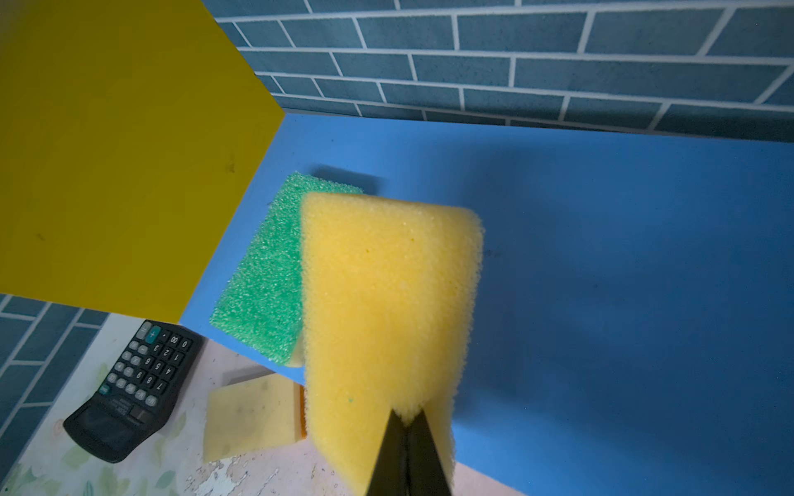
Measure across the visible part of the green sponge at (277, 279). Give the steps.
Actual size ≈ 11.7 cm
Edges: (254, 348), (313, 177)
Size in pixels = √((313 − 254)² + (348 − 177)²) = 181 px
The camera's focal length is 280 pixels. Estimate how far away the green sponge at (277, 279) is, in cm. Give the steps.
Distance = focal length × actual size / size in pixels = 280 × 11.7 / 181 = 18.1 cm
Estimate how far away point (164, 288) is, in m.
0.21
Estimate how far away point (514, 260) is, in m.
0.17
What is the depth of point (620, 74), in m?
0.27
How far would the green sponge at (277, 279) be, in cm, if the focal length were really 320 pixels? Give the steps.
Distance = focal length × actual size / size in pixels = 320 × 11.7 / 181 = 20.7 cm
